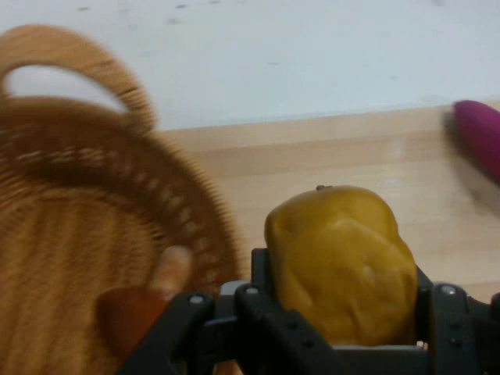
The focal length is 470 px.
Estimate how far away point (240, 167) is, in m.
0.366
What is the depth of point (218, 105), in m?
0.381
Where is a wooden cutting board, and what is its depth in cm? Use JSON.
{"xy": [405, 155], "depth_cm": 37.2}
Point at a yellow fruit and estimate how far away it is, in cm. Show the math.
Location: (342, 263)
Opposite edges: (272, 270), (414, 262)
Size in pixels = √((414 − 272)² + (270 − 262)²) = 142 px
Physical size ≈ 4.3 cm
Distance = focal length × physical size ÷ size in pixels = 470 × 4.3 ÷ 142 = 14.2 cm
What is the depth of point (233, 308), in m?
0.136
